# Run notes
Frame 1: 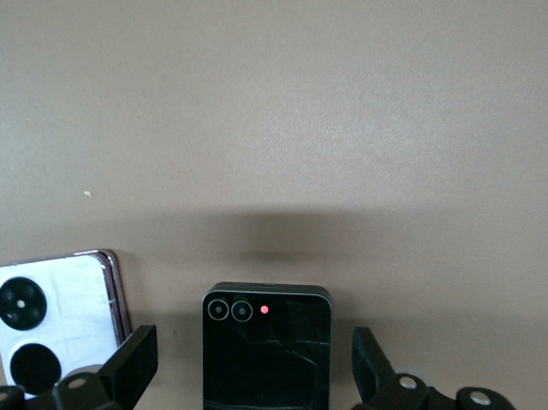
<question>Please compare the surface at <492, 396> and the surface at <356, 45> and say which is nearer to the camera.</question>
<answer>surface at <492, 396></answer>
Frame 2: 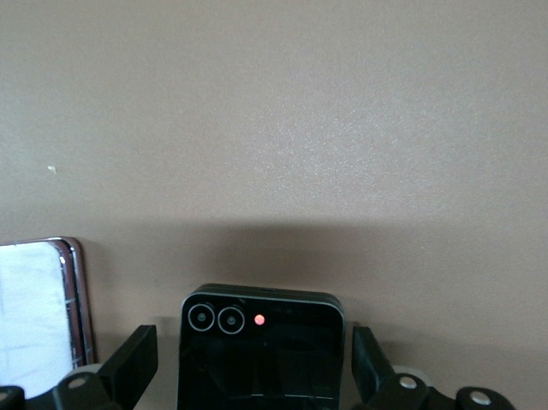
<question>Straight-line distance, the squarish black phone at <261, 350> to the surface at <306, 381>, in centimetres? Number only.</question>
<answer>2.3</answer>
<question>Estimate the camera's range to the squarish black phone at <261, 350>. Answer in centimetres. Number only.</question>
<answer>14.1</answer>
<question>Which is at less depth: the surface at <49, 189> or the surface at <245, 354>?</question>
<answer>surface at <245, 354></answer>
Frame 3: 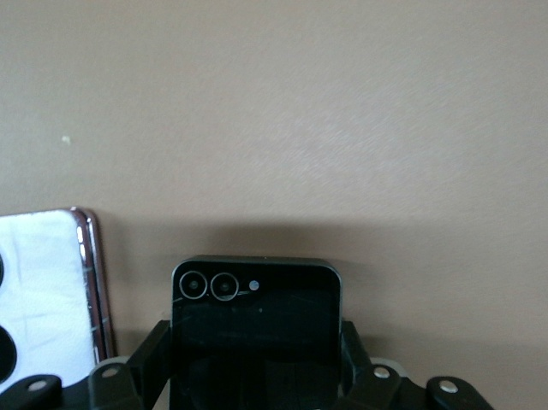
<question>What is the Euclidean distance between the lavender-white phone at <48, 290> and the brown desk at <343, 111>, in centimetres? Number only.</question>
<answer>15.8</answer>
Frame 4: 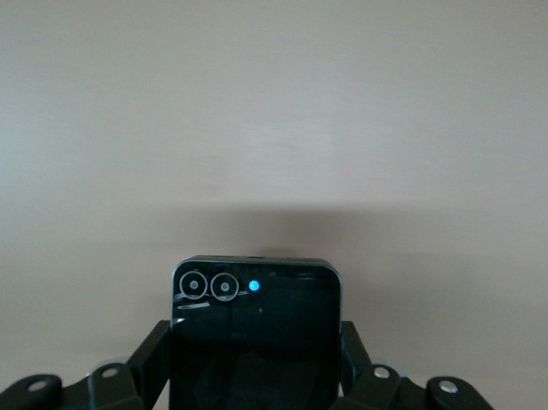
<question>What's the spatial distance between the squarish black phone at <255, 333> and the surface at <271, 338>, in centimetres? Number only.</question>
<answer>0.7</answer>
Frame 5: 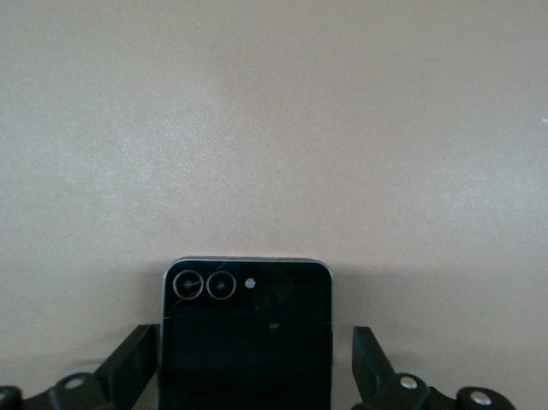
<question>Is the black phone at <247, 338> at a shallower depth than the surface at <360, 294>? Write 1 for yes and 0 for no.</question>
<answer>1</answer>
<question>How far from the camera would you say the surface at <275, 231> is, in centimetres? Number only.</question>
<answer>16.1</answer>
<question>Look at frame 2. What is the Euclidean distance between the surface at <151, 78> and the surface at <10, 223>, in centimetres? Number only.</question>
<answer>10.3</answer>
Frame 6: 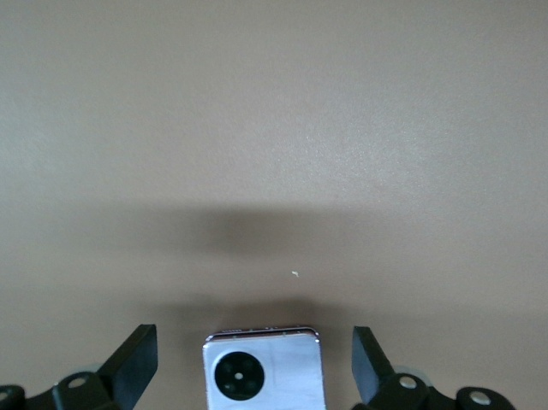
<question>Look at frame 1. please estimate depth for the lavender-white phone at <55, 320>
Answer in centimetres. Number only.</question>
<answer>19.0</answer>
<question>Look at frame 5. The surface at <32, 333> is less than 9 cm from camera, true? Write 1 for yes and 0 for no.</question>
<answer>0</answer>
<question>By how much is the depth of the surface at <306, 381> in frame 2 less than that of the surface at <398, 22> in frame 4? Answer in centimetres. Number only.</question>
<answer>7.7</answer>
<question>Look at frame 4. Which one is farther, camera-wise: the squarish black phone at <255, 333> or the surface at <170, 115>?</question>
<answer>surface at <170, 115></answer>
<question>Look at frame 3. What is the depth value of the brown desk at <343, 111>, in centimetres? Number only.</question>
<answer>15.2</answer>
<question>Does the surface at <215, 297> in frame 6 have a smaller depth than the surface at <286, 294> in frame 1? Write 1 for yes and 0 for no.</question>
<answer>0</answer>
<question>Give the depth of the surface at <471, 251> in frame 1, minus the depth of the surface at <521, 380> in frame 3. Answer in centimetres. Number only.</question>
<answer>3.0</answer>
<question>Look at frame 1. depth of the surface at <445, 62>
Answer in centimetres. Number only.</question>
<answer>17.4</answer>
